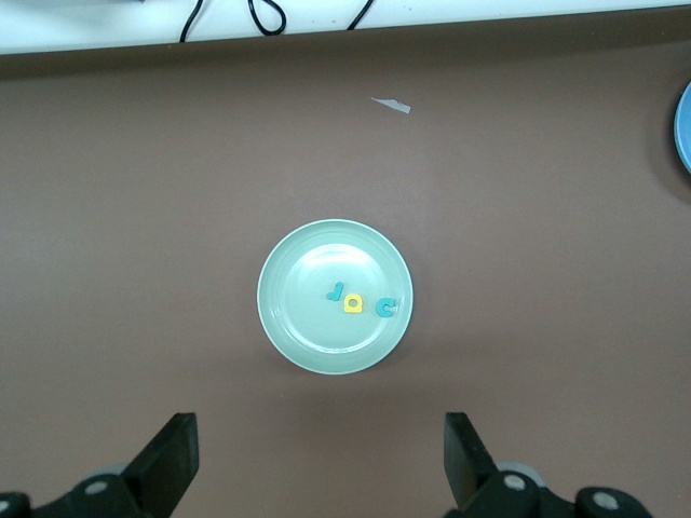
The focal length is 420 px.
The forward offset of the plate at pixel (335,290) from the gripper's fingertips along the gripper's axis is 15.1 inches.
